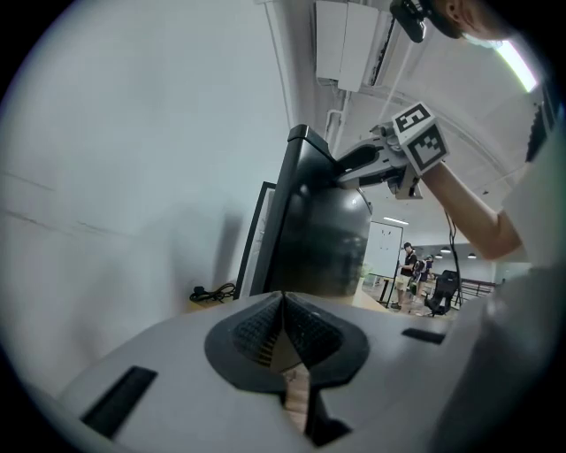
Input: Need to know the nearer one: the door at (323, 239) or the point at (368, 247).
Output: Closer: the door at (323, 239)
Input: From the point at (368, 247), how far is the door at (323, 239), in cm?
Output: 240.1 centimeters
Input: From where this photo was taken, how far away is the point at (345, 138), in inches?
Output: 107.7 inches, roughly.
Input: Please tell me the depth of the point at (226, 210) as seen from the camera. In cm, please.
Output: 57.8 centimeters, roughly.
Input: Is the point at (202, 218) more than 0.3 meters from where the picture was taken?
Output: Yes.
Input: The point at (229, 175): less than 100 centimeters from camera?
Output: Yes.
